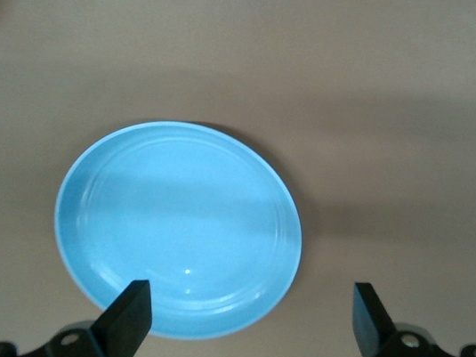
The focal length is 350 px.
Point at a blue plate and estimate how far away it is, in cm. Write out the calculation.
Location: (172, 204)
Edges: (67, 174), (290, 283)
Apparent size = √((290 - 67)² + (283 - 174)²) = 248 px
True size ≈ 19.9 cm
Depth = focal length · true size / apparent size = 350 · 19.9 / 248 = 28.1 cm
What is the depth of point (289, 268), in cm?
28.8
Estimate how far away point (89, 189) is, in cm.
28.0
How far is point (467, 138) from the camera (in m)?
0.274
